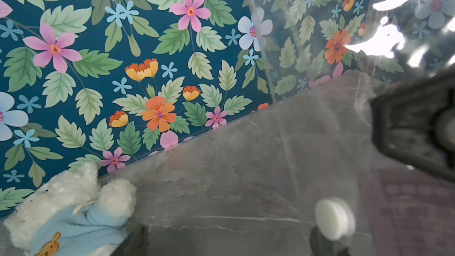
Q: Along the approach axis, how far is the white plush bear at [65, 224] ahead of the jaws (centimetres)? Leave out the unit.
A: 14.1
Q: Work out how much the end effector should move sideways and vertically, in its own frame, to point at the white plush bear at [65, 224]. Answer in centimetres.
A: left by 21.7, down by 17.6
